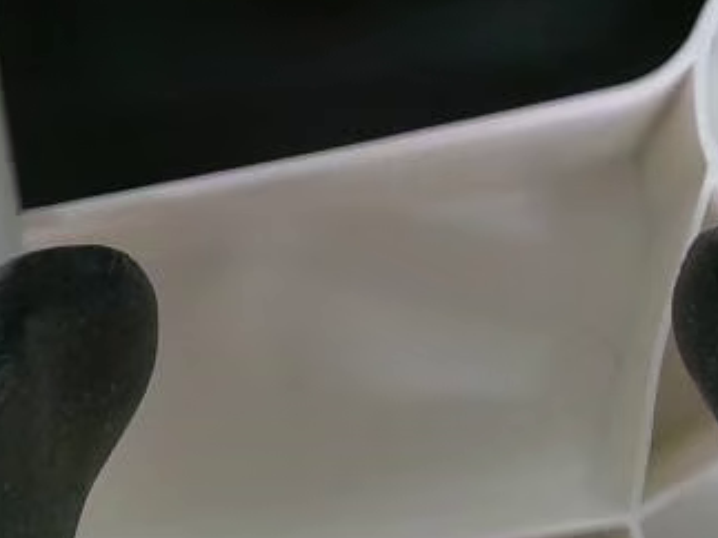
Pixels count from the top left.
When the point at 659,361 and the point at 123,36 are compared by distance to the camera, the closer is the point at 659,361.
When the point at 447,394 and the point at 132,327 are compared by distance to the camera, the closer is the point at 132,327.
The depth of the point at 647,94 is 0.110 m.
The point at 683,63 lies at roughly 0.109 m from the camera.
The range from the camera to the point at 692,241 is 0.106 m.
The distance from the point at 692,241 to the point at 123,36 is 0.099 m.
